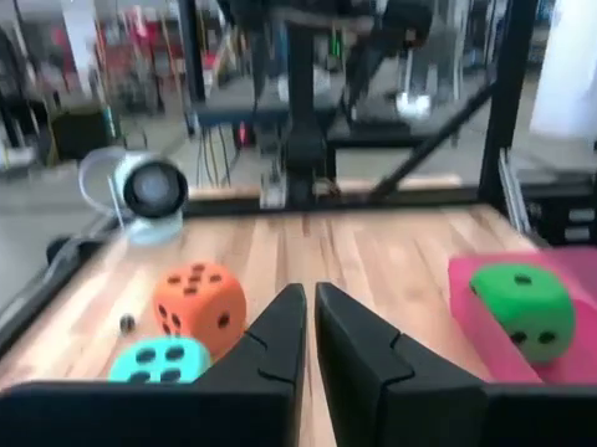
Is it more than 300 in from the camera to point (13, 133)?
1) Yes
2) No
2)
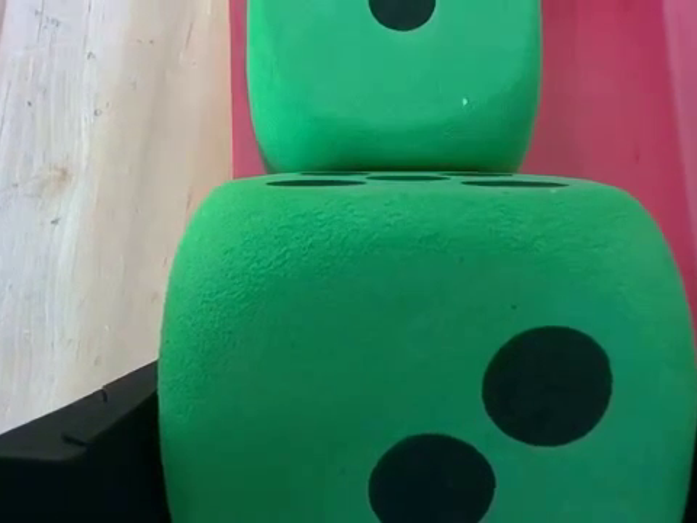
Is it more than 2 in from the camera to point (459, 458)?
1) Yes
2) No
1)
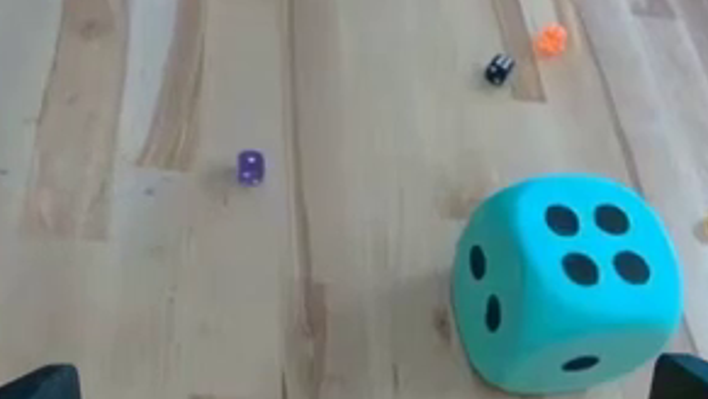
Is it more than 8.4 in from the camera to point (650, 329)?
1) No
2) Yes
2)
